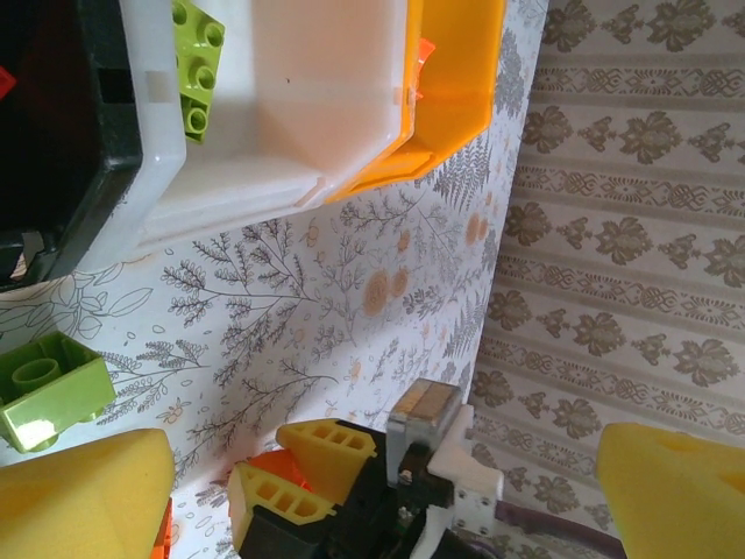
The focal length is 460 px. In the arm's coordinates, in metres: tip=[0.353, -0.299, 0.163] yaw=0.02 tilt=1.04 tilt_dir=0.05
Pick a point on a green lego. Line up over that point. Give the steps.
Green lego: at (55, 383)
Where the gripper would land: (37, 296)
Gap right in the image ≈ -0.013 m, after correcting for the viewing angle (in raw pixels, the point is right of the landing spot)
Gap up in the image ≈ -0.018 m
Image right, in the arm's axes = (cos(yaw), sin(yaw)) = (cos(0.02), sin(0.02)) = (1.000, 0.020)
Image up, in the arm's axes = (-sin(yaw), cos(yaw)) = (-0.020, 1.000)
Move = gap right · image right + gap up · image up = -0.013 · (1.000, 0.020) + (-0.018) · (-0.020, 1.000) = (-0.013, -0.018) m
Goal = tip + move = (0.353, -0.299) + (-0.013, -0.018) = (0.340, -0.317) m
Length of the move = √((-0.013)² + (-0.018)²) = 0.022 m
Lined up before the move (within 0.02 m)? 0.022 ≥ 0.02, so no
